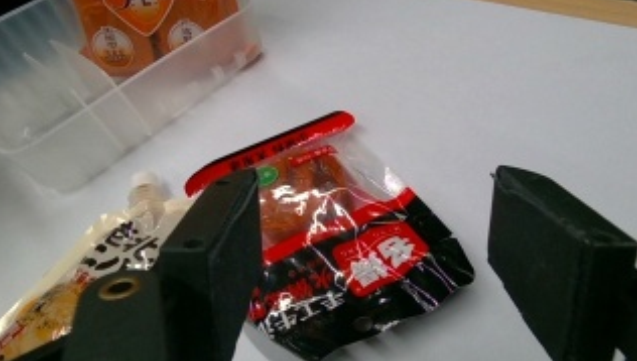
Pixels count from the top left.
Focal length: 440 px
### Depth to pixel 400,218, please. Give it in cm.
22.5 cm

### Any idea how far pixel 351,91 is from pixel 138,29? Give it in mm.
194 mm

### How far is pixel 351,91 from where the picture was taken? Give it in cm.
33.1 cm

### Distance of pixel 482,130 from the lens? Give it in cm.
26.9 cm

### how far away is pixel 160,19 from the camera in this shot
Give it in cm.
37.1 cm

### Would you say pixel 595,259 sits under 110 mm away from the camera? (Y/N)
Y

